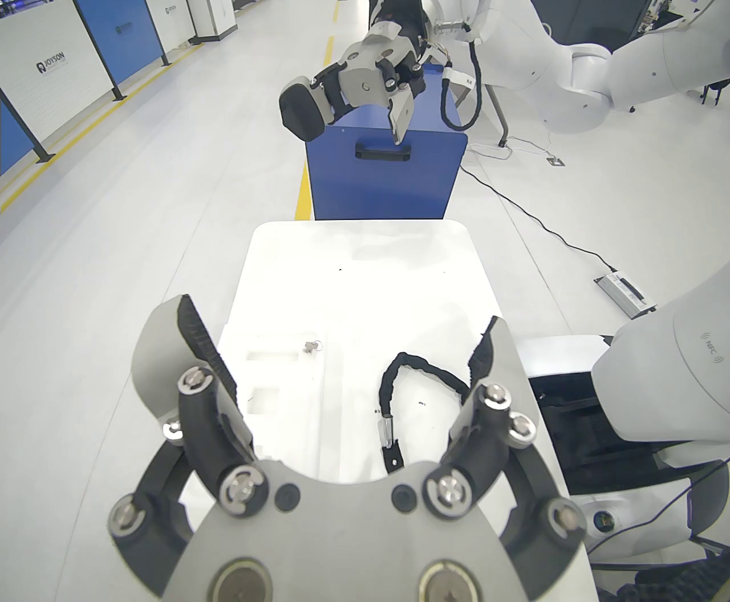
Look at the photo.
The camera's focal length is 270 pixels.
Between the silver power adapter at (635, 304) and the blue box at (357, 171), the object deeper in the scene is the silver power adapter.
